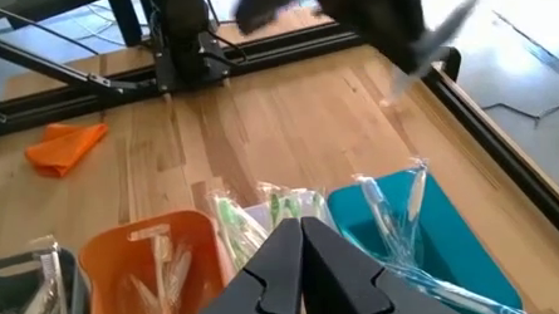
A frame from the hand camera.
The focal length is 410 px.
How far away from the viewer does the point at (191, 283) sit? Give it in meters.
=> It's roughly 0.450 meters from the lens.
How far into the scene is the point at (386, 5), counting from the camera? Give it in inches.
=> It's about 10.3 inches away.
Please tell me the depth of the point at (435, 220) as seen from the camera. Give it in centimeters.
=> Around 46.7 centimeters.
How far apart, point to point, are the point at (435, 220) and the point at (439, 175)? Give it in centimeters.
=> They're about 10.5 centimeters apart.
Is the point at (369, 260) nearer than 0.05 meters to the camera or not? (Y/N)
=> N
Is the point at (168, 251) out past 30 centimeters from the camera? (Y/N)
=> Y
